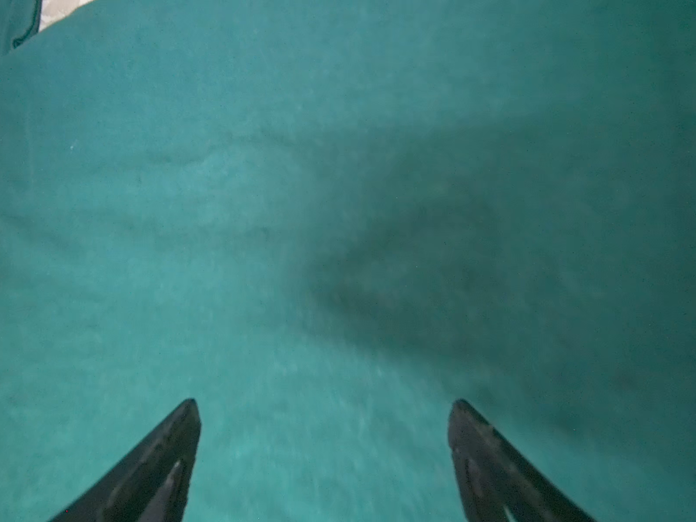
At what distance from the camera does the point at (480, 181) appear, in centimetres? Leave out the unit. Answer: 12.3
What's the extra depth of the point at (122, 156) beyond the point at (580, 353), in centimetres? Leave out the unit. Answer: 5.9
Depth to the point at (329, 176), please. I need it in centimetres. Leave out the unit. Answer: 13.9
